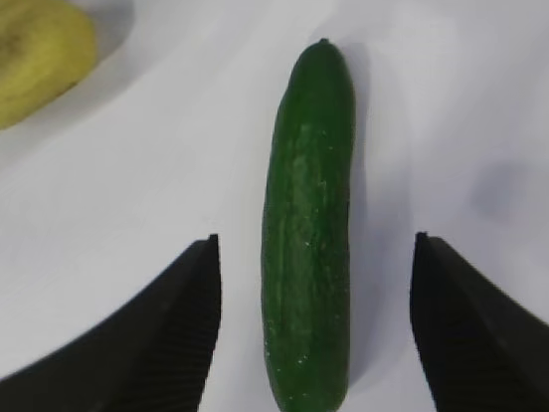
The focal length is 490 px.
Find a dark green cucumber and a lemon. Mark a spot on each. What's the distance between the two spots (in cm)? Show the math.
Dark green cucumber: at (305, 211), depth ≈ 22.3 cm
Lemon: at (47, 36), depth ≈ 20.3 cm
Offset across the image ≈ 12.9 cm
Depth offset = 22.3 − 20.3 = 2.0 cm
Distance = √(offset across the image² + depth offset²) = √(12.9² + 2.0²) = 13.1 cm
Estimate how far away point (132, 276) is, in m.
0.260
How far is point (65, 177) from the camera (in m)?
0.252
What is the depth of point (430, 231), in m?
0.293
